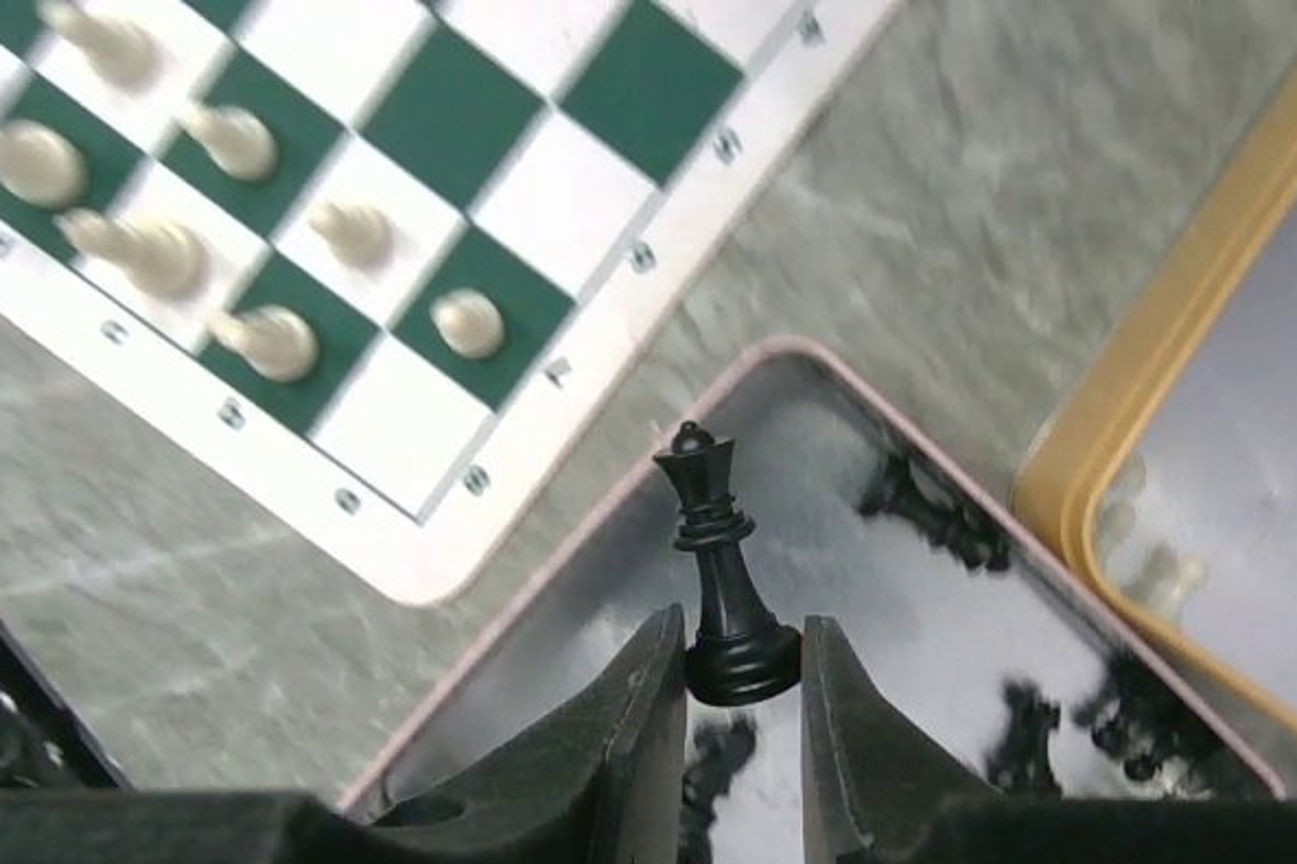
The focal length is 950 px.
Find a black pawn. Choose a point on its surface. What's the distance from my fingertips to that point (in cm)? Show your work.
Where the fingertips would meet: pixel (743, 640), depth ≈ 14.9 cm
Black pawn: pixel (965, 536), depth ≈ 24.6 cm
Ahead = object depth - fingertip depth = 24.6 - 14.9 = 9.7 cm
Right of the fingertips ≈ 5.4 cm
Down from the fingertips ≈ -1.4 cm
Total distance = √(ahead² + right² + down²) = √(9.7² + 5.4² + (-1.4)²) = 11.2 cm
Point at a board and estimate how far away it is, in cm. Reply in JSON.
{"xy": [561, 141], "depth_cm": 24.8}
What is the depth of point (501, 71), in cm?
24.6
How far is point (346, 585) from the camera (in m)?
0.260
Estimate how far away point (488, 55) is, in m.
0.245
